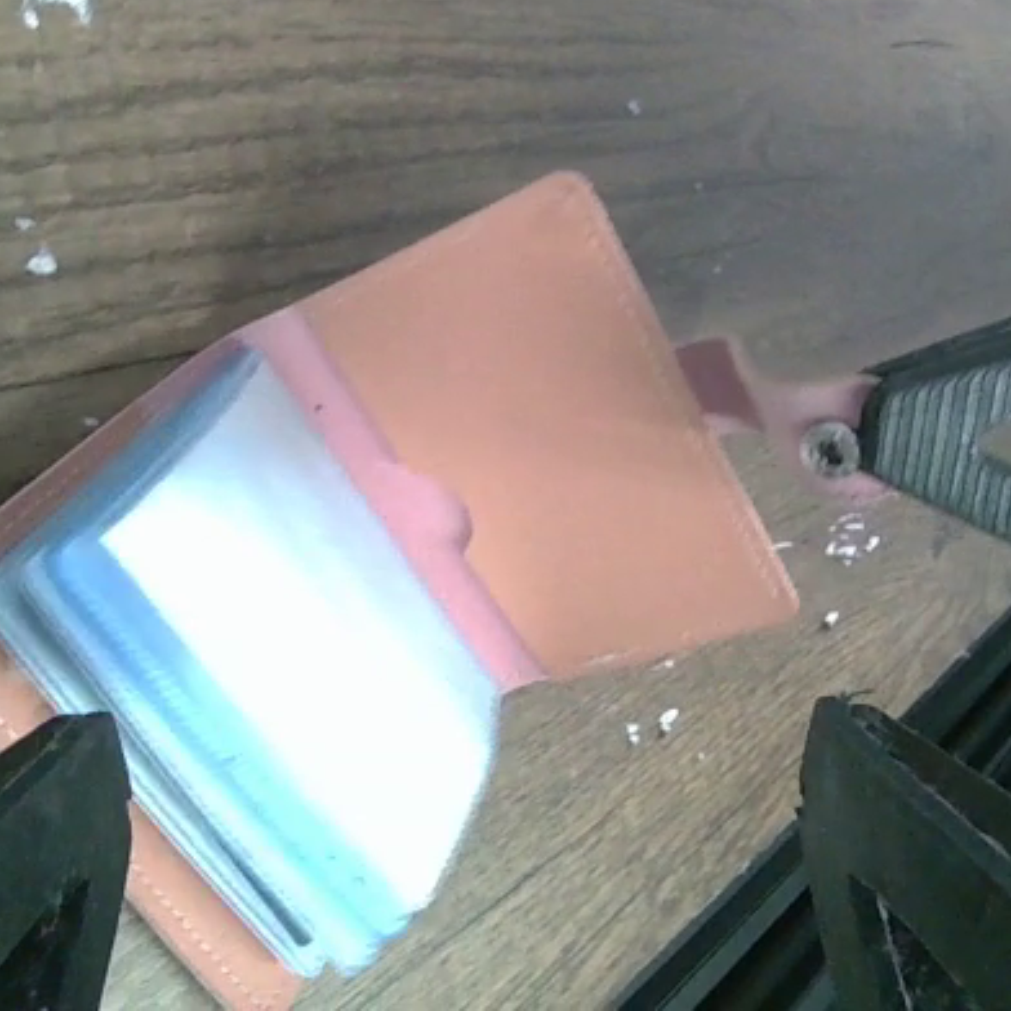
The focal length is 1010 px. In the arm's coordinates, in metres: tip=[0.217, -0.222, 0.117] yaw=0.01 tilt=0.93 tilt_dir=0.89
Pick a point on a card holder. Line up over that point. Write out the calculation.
Card holder: pixel (504, 359)
Where the gripper would land: (121, 720)
Offset right in the image ≈ 0.055 m
Offset up in the image ≈ 0.060 m
Image right, in the arm's axes = (cos(yaw), sin(yaw)) = (cos(0.01), sin(0.01)) = (1.000, 0.010)
Image up, in the arm's axes = (-sin(yaw), cos(yaw)) = (-0.010, 1.000)
Move = offset right × image right + offset up × image up = 0.055 × (1.000, 0.010) + 0.060 × (-0.010, 1.000) = (0.054, 0.061) m
New position = tip + move = (0.217, -0.222) + (0.054, 0.061) = (0.271, -0.161) m
Length of the move = √(0.054² + 0.061²) = 0.081 m
Lined up to begin with (within 0.02 m)? 0.081 ≥ 0.02, so no
